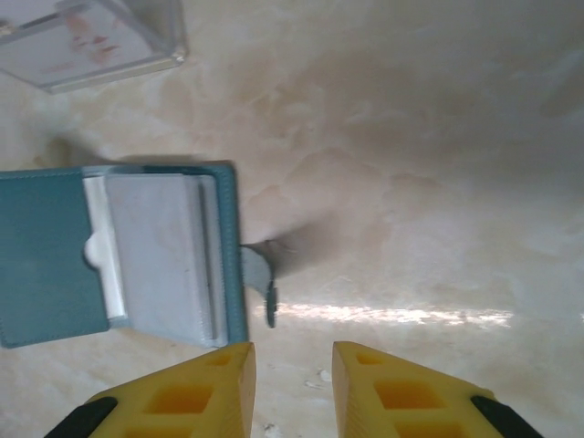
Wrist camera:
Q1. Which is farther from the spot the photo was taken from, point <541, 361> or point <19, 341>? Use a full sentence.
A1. Between point <541, 361> and point <19, 341>, the object deeper in the scene is point <19, 341>.

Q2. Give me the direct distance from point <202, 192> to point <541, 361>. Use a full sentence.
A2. Taking depth into account, point <202, 192> and point <541, 361> are 165 mm apart.

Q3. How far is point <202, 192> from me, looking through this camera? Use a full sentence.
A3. Point <202, 192> sits 177 mm from the camera.

